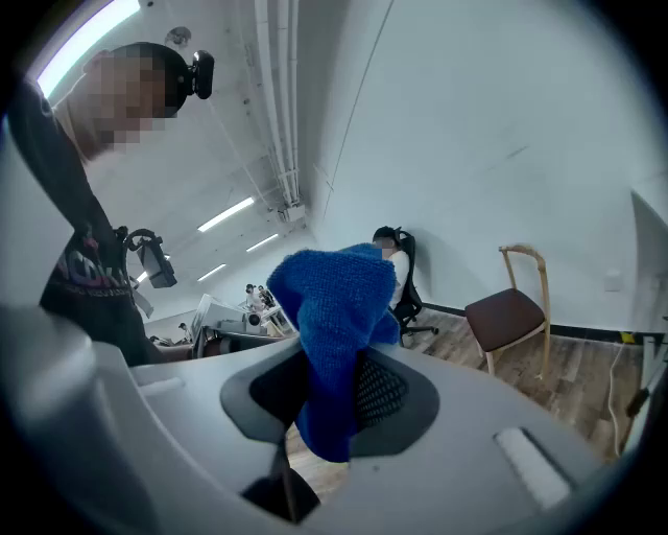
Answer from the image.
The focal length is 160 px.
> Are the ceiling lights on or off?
The ceiling lights are on.
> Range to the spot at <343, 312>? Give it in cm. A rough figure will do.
8 centimetres.
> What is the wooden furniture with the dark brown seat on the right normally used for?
It is normally used for sitting on.
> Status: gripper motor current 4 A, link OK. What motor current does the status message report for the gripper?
4 A
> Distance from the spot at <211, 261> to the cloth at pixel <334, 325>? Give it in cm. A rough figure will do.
The distance is about 607 centimetres.
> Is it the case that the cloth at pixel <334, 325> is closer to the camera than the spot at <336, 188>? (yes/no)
yes
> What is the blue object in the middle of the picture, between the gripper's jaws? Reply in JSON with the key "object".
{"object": "cloth"}
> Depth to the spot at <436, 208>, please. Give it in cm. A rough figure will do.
Approximately 103 centimetres.
